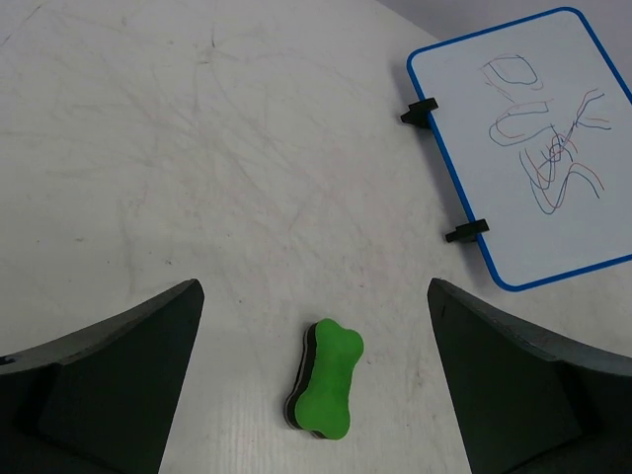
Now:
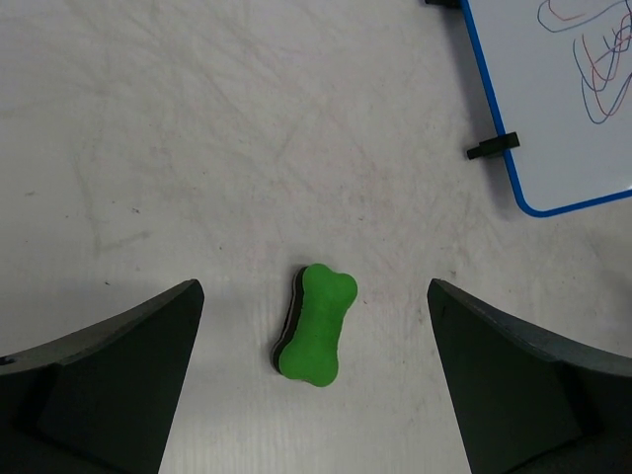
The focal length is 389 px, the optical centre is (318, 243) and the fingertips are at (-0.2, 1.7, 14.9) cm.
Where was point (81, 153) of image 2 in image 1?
[127, 210]
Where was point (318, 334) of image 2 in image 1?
[330, 385]
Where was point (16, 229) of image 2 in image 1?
[63, 269]
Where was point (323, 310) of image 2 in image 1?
[334, 362]
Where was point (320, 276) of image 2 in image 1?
[330, 329]
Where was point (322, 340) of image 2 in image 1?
[334, 391]
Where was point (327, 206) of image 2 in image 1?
[332, 273]
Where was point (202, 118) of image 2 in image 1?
[229, 192]
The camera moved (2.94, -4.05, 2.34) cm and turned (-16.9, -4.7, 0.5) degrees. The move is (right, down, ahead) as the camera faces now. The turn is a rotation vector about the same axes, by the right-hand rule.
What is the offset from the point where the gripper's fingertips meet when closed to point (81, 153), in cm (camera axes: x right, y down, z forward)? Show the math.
Same point in image 1: (127, 210)
Lens distortion: small
With the camera's turn undone = (127, 210) rotated by (16.9, 4.7, -0.5) degrees = (153, 93)
Disparity in x = 153 - 81 = 72 px
Pixels from centre = 153 - 318 = -165 px
Depth = (focal length · move right - pixels from centre · move ahead) / disparity = (389 · 2.94 - (-165) · 2.34) / 72 = (1143.66 - (-386.1)) / 72 = 1529.76 / 72 = 21.2 cm
Right of the camera ≈ -13.1 cm
Down from the camera ≈ -5.0 cm
Offset = (right, down, depth) - fingertips = (-13.1, -5.0, 21.2) - (-0.2, 1.7, 14.9) = (-12.9, -6.7, 6.3) cm
Between the fingers? no
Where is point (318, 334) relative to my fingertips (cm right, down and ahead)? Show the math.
Same point in image 1: (330, 385)
Lens distortion: small
With the camera's turn undone = (330, 385) rotated by (16.9, 4.7, -0.5) degrees = (361, 265)
Disparity in y = 265 - 334 = -69 px
Pixels from centre = 265 - 243 = 22 px
Depth = (focal length · move down - pixels from centre · move ahead) / disparity = (389 · (-4.05) - 22 · 2.34) / (-69) = (-1575.45 - 51.48) / (-69) = -1626.93 / (-69) = 23.6 cm
Right of the camera = (x - centre x) · depth / focal length = (318 - 318) · 23.6 / 389 = 0.0 cm
Down from the camera = (y - centre y) · depth / focal length = (334 - 243) · 23.6 / 389 = 5.5 cm
Offset = (right, down, depth) - fingertips = (0.0, 5.5, 23.6) - (-0.2, 1.7, 14.9) = (0.2, 3.8, 8.7) cm
Between the fingers? no
